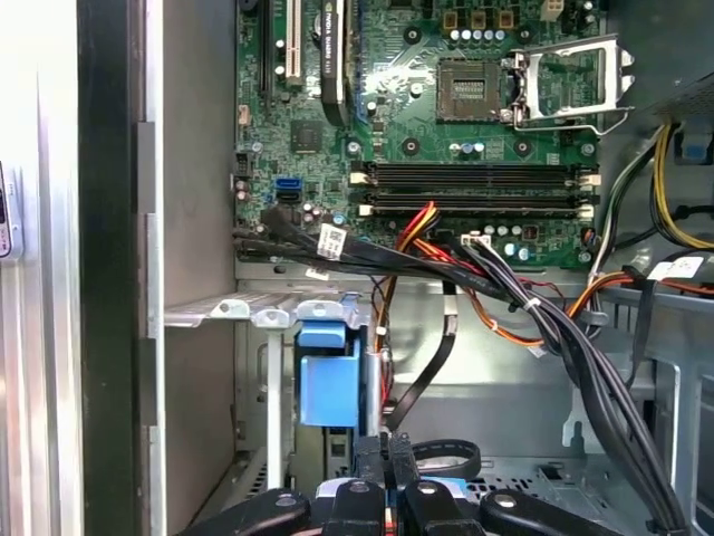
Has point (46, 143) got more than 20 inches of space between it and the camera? nope
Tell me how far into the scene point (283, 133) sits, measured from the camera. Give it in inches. 11.9
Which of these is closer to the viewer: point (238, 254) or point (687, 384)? point (687, 384)
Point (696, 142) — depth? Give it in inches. 11.8
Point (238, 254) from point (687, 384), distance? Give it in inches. 10.3
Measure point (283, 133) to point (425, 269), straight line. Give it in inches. 5.6
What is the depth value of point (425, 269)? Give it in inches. 9.4
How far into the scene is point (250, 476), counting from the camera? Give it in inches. 10.9
